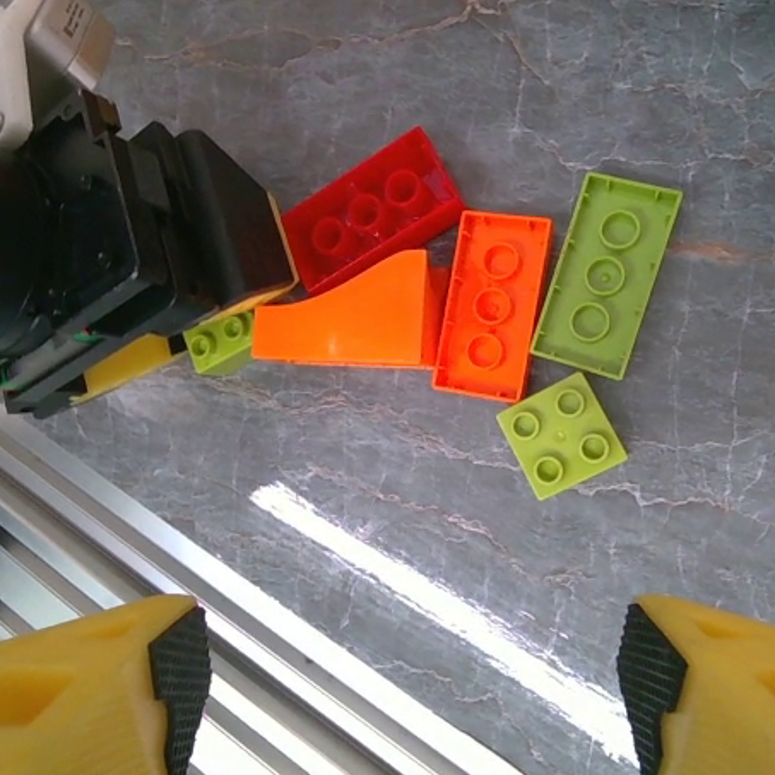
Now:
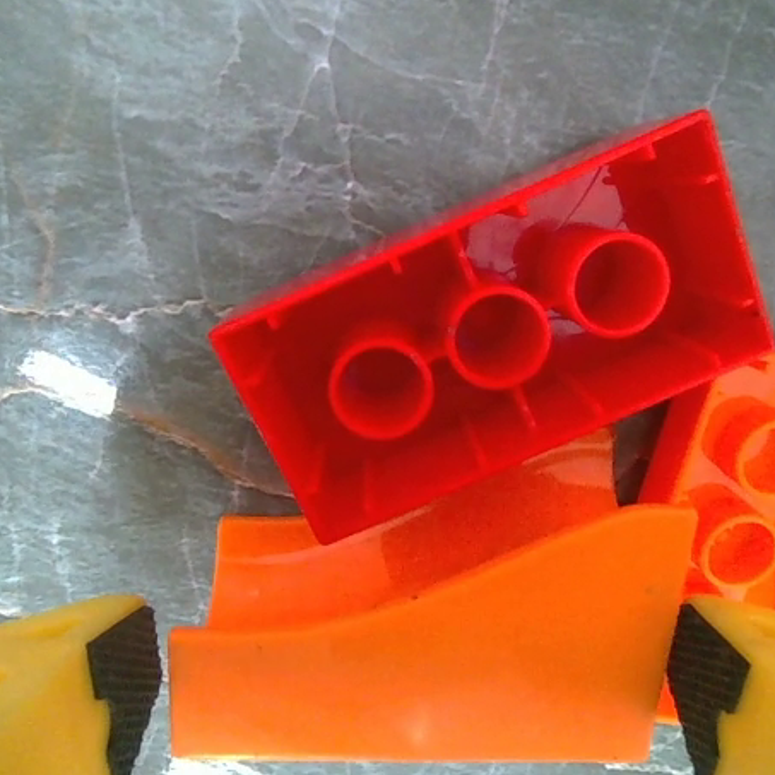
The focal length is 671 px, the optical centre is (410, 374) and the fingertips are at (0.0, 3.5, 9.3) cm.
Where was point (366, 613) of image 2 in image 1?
[314, 298]
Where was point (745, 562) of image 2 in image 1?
[494, 310]
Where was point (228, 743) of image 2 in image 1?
[272, 350]
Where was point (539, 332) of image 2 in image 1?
[377, 208]
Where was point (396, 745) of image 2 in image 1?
[324, 352]
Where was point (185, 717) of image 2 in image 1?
[260, 339]
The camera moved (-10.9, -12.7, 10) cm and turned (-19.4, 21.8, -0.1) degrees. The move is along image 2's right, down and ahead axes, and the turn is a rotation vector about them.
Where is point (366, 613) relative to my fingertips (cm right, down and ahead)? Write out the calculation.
Match in image 1: (314, 298)
Lens distortion: small
Without the rotation = (314, 298) rotated by (19.4, -21.8, 0.1) degrees = (-9, 12)
Disparity in y = 12 - 613 = -601 px
Pixels from centre = 12 - 374 = -362 px
Depth = (focal length * move down - pixels from centre * move ahead) / disparity = (671 * (-12.7) - (-362) * 10) / (-601) = (-8521.7 - (-3620)) / (-601) = -4901.7 / (-601) = 8.2 cm
Right of the camera = (x - centre x) * depth / focal length = (366 - 410) * 8.2 / 671 = -0.5 cm
Down from the camera = (y - centre y) * depth / focal length = (613 - 374) * 8.2 / 671 = 2.9 cm
From the fingertips = (right, down, depth) - fingertips = (-0.5, 2.9, 8.2) - (0.0, 3.5, 9.3) = (-0.5, -0.6, -1.1) cm
Is that point where the fingertips would close? maybe
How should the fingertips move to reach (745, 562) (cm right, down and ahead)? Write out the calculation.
Match in image 1: (494, 310)
Lens distortion: small
Without the rotation = (494, 310) rotated by (19.4, -21.8, 0.1) degrees = (228, 55)
Disparity in x = 228 - 745 = -517 px
Pixels from centre = 228 - 410 = -182 px
Depth = (focal length * move right - pixels from centre * move ahead) / disparity = (671 * (-10.9) - (-182) * 10) / (-517) = (-7313.9 - (-1820)) / (-517) = -5493.9 / (-517) = 10.6 cm
Right of the camera = (x - centre x) * depth / focal length = (745 - 410) * 10.6 / 671 = 5.3 cm
Down from the camera = (y - centre y) * depth / focal length = (562 - 374) * 10.6 / 671 = 3.0 cm
From the fingertips = (right, down, depth) - fingertips = (5.3, 3.0, 10.6) - (0.0, 3.5, 9.3) = (5.3, -0.5, 1.3) cm
Is that point where the fingertips would close? no
